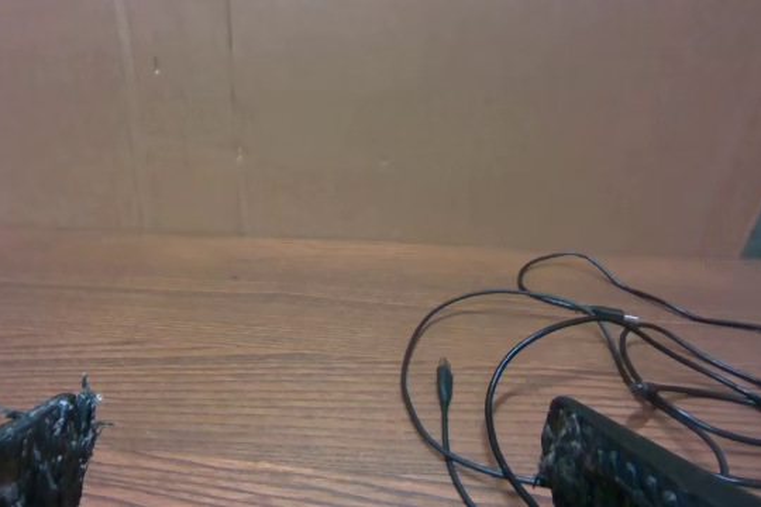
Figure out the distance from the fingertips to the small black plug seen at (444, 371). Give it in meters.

0.308

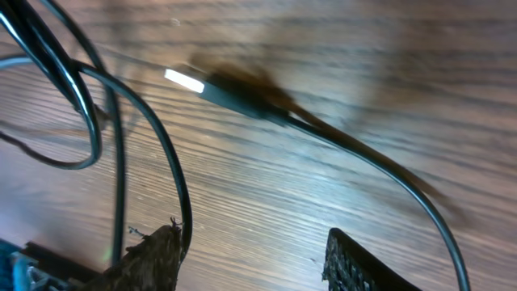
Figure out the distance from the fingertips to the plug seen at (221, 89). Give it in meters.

0.063

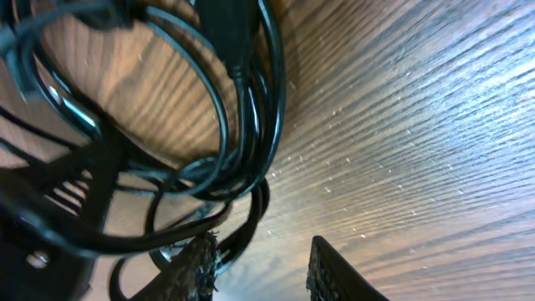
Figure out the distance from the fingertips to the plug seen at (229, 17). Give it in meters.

0.075

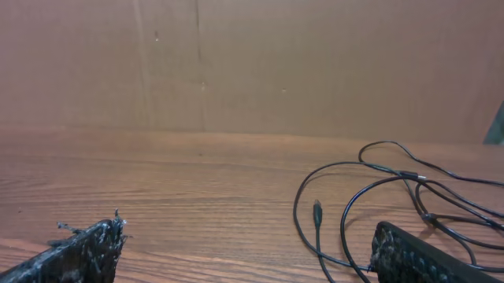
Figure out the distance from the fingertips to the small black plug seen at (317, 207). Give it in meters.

0.308

